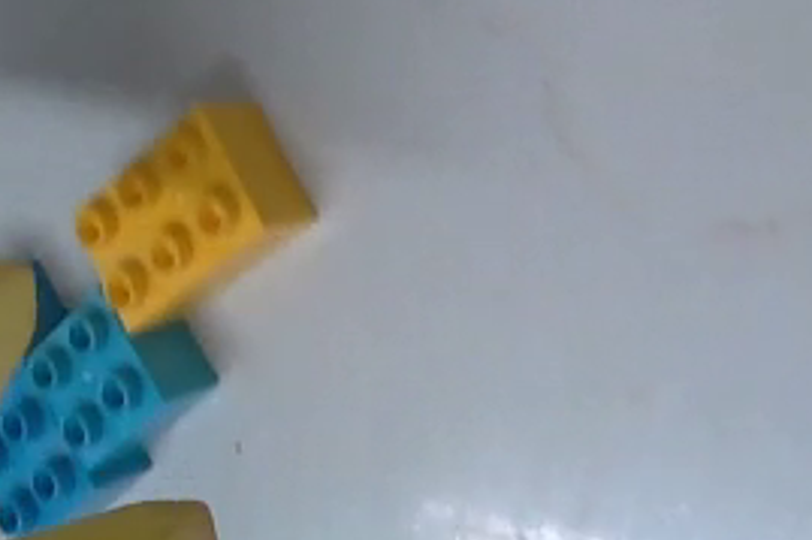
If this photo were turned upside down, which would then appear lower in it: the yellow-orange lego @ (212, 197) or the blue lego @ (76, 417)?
The yellow-orange lego
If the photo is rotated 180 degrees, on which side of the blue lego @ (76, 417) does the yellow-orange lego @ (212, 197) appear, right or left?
Left
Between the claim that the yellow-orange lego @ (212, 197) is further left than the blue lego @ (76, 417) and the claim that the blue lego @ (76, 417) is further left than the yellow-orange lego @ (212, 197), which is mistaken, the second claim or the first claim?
The first claim
